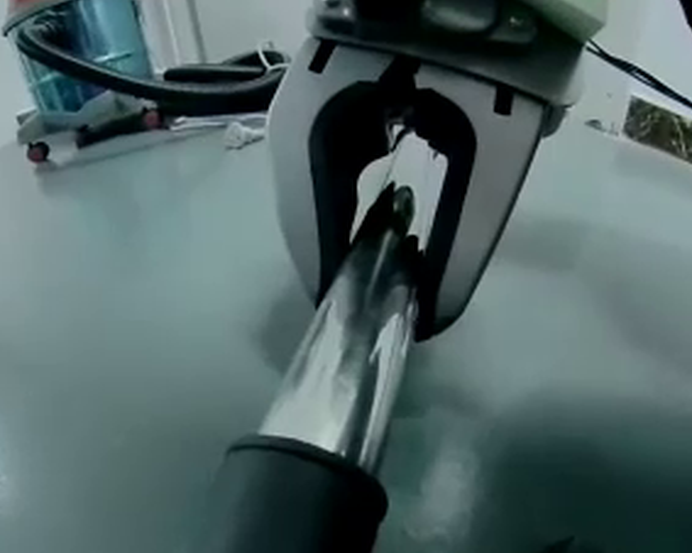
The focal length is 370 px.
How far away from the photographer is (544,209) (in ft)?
1.268

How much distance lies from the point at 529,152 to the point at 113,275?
289 millimetres

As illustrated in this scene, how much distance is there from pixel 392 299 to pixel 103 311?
0.213 m

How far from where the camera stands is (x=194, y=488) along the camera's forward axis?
13.0 cm

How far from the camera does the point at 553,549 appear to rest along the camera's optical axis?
124mm

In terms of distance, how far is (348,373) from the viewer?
11.2 centimetres

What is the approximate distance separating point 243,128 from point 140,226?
26.6cm

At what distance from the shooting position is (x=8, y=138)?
1.323 metres

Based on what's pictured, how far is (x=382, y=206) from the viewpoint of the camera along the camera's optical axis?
17.6 cm

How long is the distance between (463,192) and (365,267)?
0.156 feet

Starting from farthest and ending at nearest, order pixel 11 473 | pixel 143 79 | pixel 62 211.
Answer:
pixel 143 79
pixel 62 211
pixel 11 473

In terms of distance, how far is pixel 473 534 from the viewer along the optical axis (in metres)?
0.127

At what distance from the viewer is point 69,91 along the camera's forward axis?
0.665 m

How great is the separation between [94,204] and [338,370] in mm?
458

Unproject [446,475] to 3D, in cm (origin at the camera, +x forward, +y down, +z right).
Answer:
(14.8, 8.2, 4.8)

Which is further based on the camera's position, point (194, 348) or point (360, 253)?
point (194, 348)

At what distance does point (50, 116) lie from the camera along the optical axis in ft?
2.215

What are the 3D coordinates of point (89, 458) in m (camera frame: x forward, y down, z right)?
(0.134, 0.084, -0.123)

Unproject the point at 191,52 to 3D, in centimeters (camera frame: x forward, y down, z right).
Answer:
(97.5, -65.9, -38.4)

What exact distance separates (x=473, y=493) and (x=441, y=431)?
0.032 m

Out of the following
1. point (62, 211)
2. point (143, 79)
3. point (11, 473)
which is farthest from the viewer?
point (143, 79)

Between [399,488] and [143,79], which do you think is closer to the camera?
[399,488]

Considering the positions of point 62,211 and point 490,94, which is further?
point 62,211
